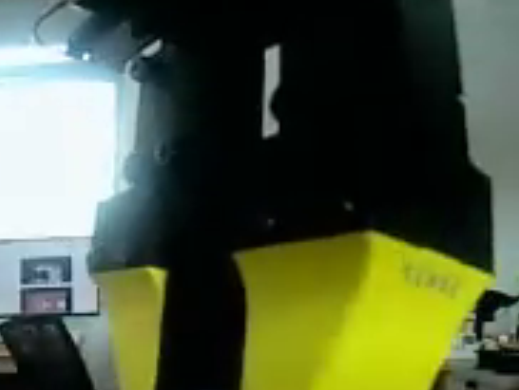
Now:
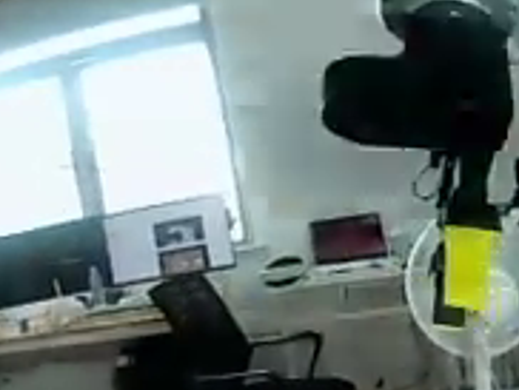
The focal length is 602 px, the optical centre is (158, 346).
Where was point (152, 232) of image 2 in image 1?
[19, 266]
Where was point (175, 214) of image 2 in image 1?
[45, 252]
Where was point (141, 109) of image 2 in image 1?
[34, 141]
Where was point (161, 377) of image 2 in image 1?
out of view
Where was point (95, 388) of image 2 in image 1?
out of view
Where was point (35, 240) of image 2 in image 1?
out of view
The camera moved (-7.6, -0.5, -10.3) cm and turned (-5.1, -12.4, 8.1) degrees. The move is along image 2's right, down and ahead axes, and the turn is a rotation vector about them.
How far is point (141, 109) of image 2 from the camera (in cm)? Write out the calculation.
Same point in image 1: (34, 141)
Lens distortion: too large to triangulate
Depth ≈ 294.9 cm
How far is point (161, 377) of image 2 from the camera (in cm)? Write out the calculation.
Same point in image 1: out of view, so can't triangulate
Depth ≈ 233.8 cm
